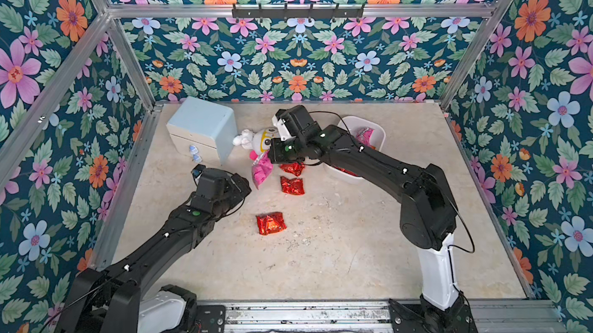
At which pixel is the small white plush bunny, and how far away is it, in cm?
(244, 139), 105.7 cm
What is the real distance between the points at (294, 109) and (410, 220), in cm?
34.1
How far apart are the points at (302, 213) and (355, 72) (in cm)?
56.6
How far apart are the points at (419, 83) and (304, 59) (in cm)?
46.8
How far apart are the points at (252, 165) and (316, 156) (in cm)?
26.5
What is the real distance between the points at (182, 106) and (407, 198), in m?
0.753
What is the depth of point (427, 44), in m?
1.067
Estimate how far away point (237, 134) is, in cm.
107.7
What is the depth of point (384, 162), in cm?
57.8
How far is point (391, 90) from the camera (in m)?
1.230
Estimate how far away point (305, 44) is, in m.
1.069
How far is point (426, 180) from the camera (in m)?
0.561
